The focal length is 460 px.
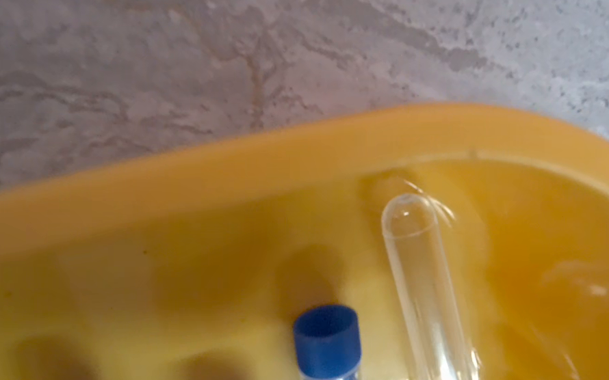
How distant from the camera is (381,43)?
108mm

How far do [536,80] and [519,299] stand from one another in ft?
0.178

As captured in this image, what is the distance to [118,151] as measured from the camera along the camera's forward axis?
0.108 metres

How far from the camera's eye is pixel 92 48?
0.340 ft

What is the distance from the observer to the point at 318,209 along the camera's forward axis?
0.111 m

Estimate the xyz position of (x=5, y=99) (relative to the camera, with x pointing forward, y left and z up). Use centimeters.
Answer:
(10.5, 5.7, 1.7)

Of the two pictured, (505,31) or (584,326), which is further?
(505,31)

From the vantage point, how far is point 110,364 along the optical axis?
0.380 ft

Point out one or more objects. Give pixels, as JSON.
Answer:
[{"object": "yellow tray", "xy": [239, 184]}]

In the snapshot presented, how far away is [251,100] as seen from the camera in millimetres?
108

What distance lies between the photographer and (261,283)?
11.4 centimetres

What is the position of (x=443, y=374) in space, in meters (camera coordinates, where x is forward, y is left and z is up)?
(0.124, -0.039, -0.048)

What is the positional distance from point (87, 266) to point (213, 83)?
0.046 metres

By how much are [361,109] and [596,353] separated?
71 mm

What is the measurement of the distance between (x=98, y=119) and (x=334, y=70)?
0.167 ft

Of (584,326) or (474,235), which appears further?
(474,235)

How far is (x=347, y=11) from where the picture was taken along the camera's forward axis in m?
0.106
